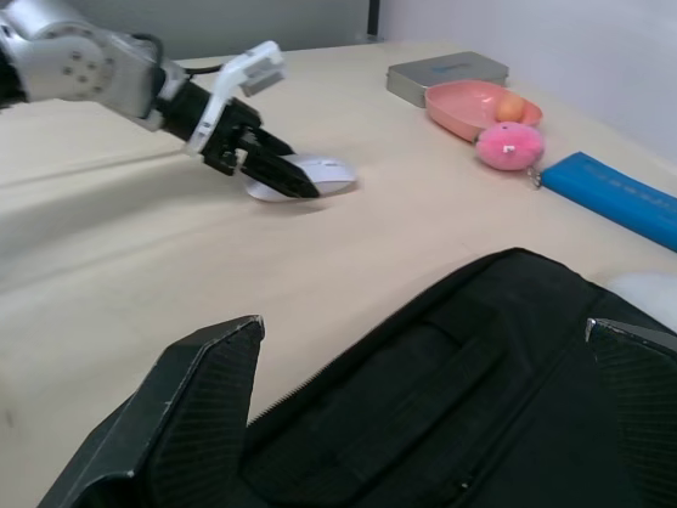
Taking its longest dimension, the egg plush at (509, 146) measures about 7.5 cm.
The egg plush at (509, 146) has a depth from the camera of 52.8 cm.
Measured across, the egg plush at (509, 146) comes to 5.3 cm.
